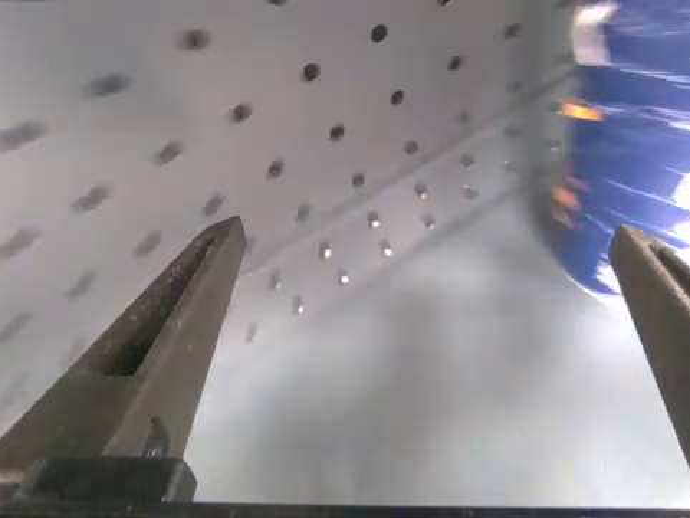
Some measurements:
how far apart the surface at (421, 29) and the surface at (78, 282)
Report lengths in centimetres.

~14.2cm

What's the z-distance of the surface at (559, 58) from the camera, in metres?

~0.189m

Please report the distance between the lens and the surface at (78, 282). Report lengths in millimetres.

~165mm

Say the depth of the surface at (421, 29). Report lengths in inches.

~6.1in

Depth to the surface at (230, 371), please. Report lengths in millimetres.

~219mm

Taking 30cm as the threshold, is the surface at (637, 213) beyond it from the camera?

no

